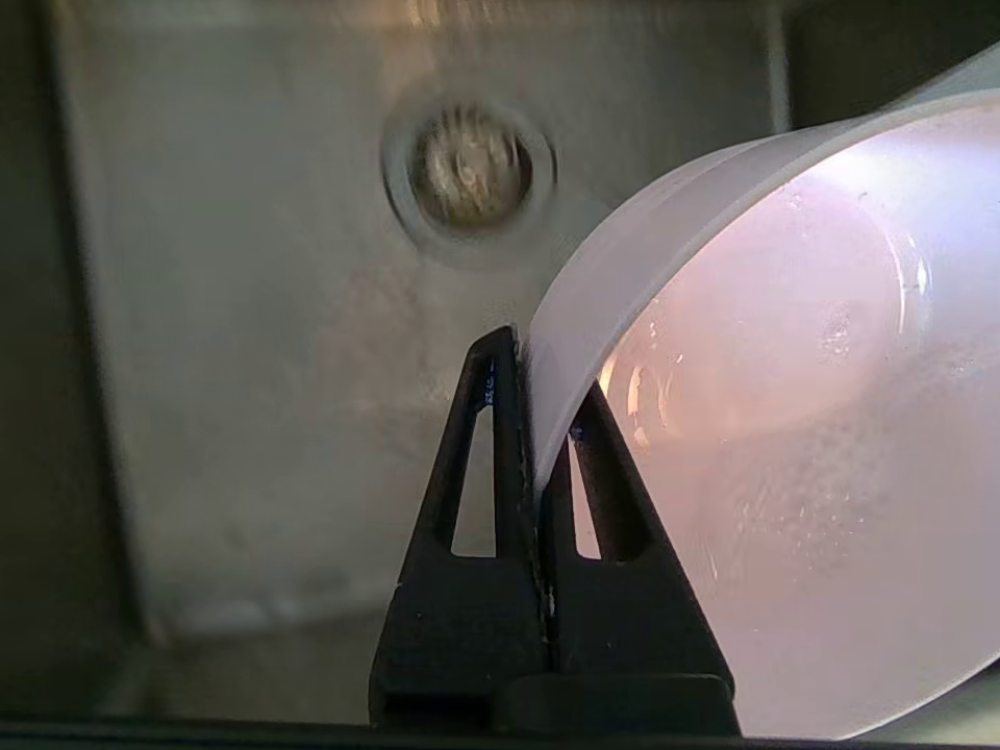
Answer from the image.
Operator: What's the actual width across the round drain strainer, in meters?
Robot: 0.113 meters
